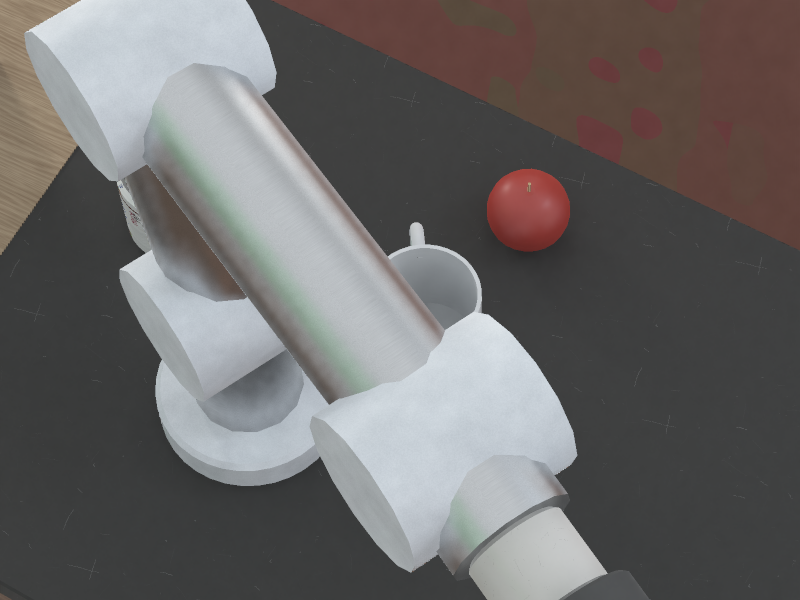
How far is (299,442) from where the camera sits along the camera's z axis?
1.713 metres

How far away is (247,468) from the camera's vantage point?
170.7 cm

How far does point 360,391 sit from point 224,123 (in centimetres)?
18.1

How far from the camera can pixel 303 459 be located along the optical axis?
5.648ft

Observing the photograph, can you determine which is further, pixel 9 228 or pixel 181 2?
pixel 9 228

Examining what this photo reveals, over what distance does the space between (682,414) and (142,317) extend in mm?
416

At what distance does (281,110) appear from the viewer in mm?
1889

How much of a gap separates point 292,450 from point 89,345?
194 mm

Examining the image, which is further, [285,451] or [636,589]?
[285,451]

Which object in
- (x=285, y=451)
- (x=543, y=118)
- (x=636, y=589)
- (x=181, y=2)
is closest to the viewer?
(x=636, y=589)

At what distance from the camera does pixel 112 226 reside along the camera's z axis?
6.045 feet

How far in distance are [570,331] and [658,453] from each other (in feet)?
0.391

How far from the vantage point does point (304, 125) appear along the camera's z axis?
1.882m

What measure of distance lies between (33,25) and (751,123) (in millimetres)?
744

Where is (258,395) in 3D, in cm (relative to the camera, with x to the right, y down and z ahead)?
(-10.0, 6.8, 166.8)

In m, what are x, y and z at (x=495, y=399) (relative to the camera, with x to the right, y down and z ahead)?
(0.054, 0.056, 1.319)

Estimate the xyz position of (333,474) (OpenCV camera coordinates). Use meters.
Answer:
(-0.039, 0.103, 1.386)

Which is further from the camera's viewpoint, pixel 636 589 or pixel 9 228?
pixel 9 228

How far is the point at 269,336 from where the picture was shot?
5.182 ft

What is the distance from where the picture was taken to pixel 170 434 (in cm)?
172.2

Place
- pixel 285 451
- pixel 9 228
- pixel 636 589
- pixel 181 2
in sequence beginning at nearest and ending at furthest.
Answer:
pixel 636 589 → pixel 181 2 → pixel 285 451 → pixel 9 228

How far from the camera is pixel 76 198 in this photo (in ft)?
6.087

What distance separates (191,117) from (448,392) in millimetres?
229
